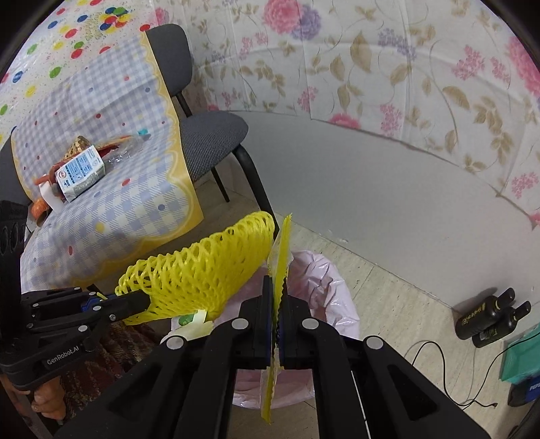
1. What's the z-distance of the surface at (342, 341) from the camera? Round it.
7 centimeters
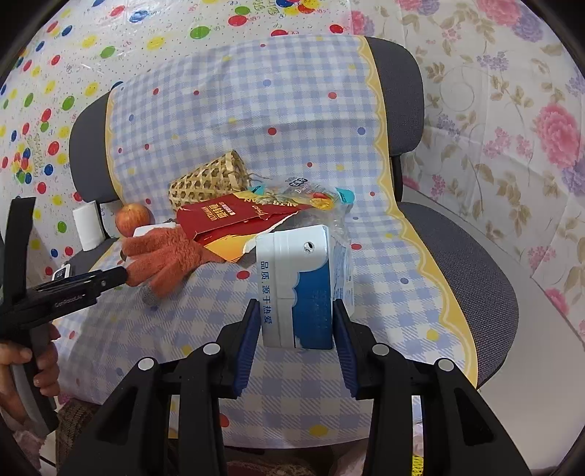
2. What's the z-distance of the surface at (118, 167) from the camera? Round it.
35 centimeters
